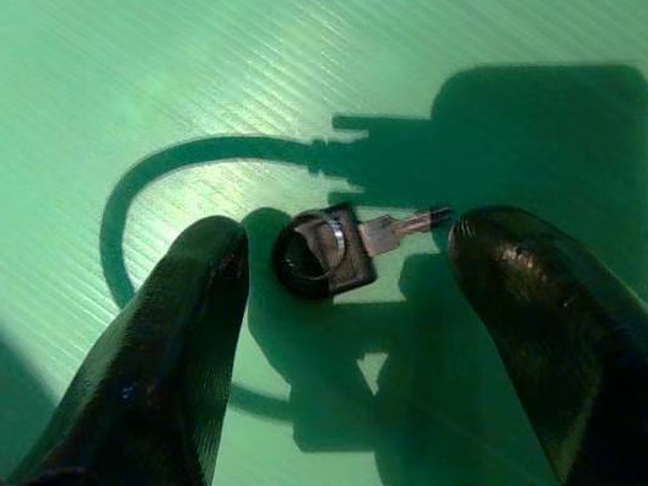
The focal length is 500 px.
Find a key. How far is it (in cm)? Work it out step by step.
Position in the image: (325, 249)
Endpoints: (274, 265), (435, 227)
Apparent size = sqrt((435 - 274)^2 + (265 - 227)^2) = 165 px
Actual size: about 4.0 cm
Distance from the camera = focal length * actual size / apparent size = 500 * 4.0 / 165 = 12.1 cm
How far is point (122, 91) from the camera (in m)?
0.124
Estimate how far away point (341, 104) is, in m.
0.120
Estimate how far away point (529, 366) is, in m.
0.077
